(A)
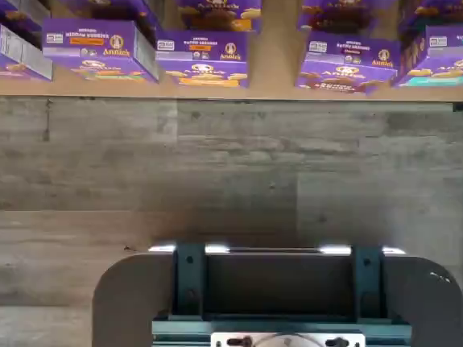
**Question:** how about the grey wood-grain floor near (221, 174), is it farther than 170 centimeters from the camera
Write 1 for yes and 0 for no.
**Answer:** 0

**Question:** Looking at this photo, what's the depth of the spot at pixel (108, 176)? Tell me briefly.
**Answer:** About 101.3 centimeters from the camera.

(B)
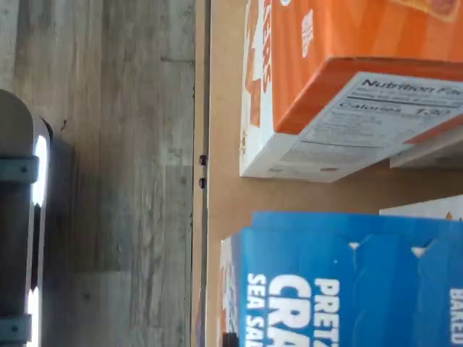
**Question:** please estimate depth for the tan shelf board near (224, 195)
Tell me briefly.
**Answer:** Depth: 32.5 centimeters.

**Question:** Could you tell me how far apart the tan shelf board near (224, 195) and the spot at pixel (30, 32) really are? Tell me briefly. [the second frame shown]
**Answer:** Just about 96.1 centimeters.

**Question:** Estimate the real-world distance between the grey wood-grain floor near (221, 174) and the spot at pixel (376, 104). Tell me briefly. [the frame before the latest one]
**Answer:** Around 34.4 centimeters.

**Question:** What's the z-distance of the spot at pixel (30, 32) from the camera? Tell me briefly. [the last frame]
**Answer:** About 106.3 centimeters from the camera.

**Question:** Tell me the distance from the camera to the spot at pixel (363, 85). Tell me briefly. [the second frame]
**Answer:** The camera is 14.0 centimeters from the spot at pixel (363, 85).

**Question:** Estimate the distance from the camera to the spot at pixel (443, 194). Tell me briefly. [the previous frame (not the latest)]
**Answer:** Approximately 97.1 centimeters.

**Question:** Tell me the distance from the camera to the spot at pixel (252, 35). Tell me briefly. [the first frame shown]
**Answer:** Estimated at 92.5 centimeters.

